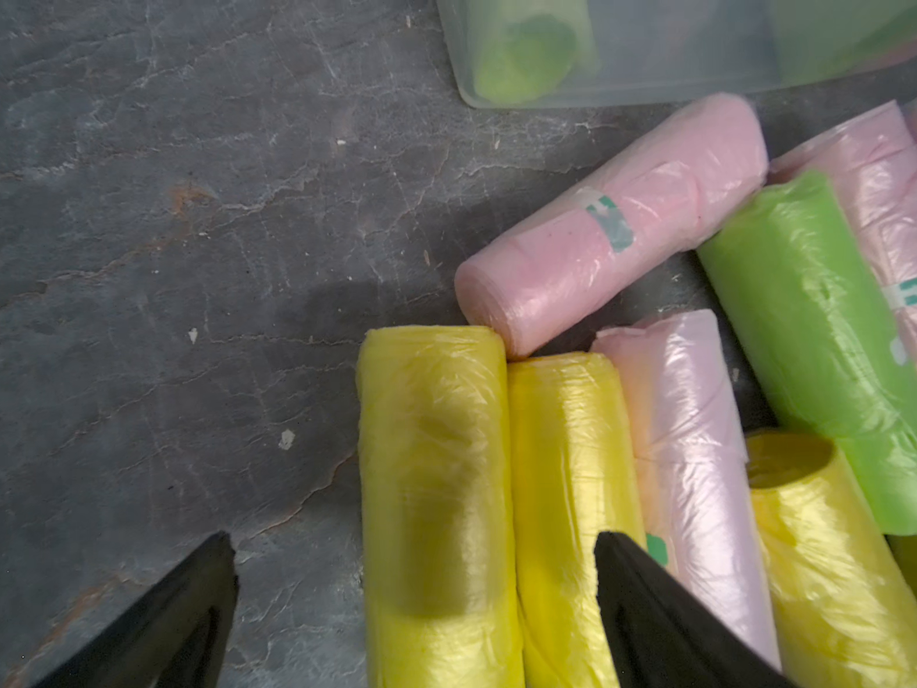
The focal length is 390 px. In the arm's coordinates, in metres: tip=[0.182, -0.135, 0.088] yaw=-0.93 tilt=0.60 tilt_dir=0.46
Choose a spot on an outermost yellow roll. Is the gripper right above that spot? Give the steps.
Outermost yellow roll: pixel (433, 483)
Going straight down, the gripper lands at: (397, 513)
Error right in the picture ≈ 0.011 m
Error up in the picture ≈ 0.009 m
Picture right, in the arm's axes = (cos(yaw), sin(yaw)) = (cos(-0.93), sin(-0.93)) = (0.598, -0.802)
Picture up, in the arm's axes = (-sin(yaw), cos(yaw)) = (0.802, 0.598)
Move = error right × picture right + error up × picture up = 0.011 × (0.598, -0.802) + 0.009 × (0.802, 0.598) = (0.014, -0.003) m
Target = tip + move = (0.182, -0.135) + (0.014, -0.003) = (0.196, -0.138) m
Length of the move = √(0.014² + (-0.003)²) = 0.014 m
Lined up (within 0.02 m)? 0.014 < 0.02, so yes
